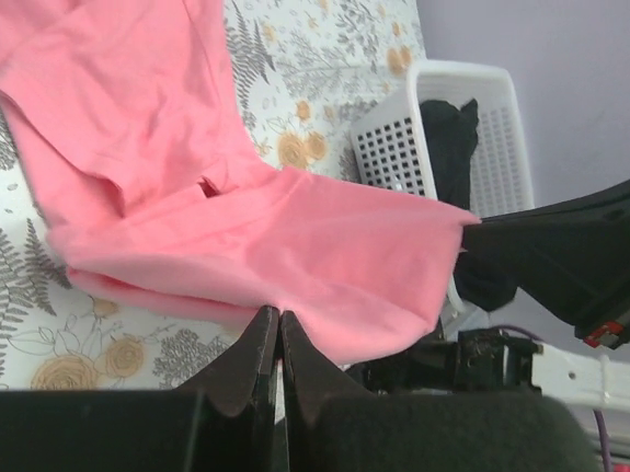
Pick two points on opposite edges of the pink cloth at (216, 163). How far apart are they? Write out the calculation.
Real size ≈ 28.7 cm
Edges: (0, 103), (460, 232)
Size in the image = sqrt((460 - 0)^2 + (232 - 103)^2) = 478 px
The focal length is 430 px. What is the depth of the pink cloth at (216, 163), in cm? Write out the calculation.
Depth = focal length * real size / size in the image = 430 * 28.7 / 478 = 25.8 cm
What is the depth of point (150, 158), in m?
0.307
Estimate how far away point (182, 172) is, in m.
0.313
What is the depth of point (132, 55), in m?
0.312
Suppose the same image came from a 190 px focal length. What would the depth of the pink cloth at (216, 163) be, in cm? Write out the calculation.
Depth = focal length * real size / size in the image = 190 * 28.7 / 478 = 11.4 cm
